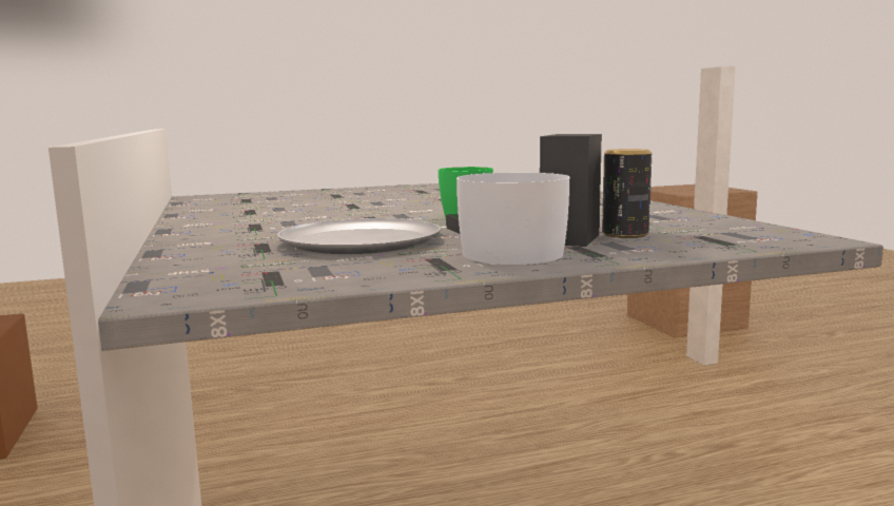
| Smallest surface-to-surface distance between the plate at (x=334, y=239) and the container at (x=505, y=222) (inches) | 2.0 |
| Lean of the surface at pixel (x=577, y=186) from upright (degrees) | 0 |
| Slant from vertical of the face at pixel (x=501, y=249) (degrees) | 6 |
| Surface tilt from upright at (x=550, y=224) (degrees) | 4 |
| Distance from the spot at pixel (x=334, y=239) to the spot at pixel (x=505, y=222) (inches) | 11.4 |
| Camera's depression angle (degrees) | 11 |
